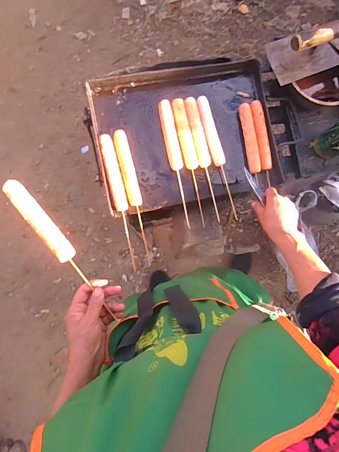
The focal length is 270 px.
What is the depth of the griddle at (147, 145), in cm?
63.0
